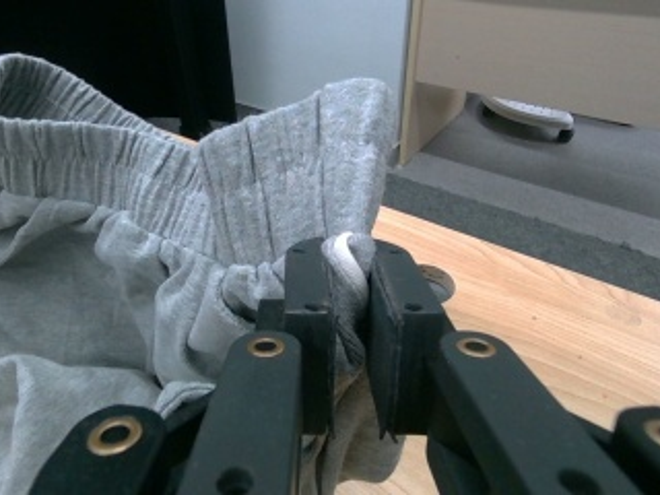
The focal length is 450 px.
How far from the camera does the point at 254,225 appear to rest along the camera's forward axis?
15.9cm

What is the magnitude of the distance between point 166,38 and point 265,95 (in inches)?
19.36

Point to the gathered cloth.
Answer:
(180, 207)

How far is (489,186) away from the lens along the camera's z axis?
158.6 centimetres

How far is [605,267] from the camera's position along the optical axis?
1.276m

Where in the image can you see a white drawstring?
(343,248)

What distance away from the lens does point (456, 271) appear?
0.411 m

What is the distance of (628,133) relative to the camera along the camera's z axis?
184.9cm

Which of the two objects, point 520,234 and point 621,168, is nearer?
point 520,234

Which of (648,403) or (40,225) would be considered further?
(648,403)

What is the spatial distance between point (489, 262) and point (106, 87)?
151.0cm

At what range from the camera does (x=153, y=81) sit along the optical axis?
159.8cm

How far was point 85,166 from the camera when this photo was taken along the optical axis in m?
0.183

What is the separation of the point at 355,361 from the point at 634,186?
5.929ft

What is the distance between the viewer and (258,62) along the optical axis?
5.983 ft

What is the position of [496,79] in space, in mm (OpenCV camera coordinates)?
(498, -506, 1374)

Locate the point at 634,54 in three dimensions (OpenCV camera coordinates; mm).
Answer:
(753, -479, 1149)

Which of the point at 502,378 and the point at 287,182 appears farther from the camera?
the point at 287,182

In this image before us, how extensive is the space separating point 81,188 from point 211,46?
163.8 cm
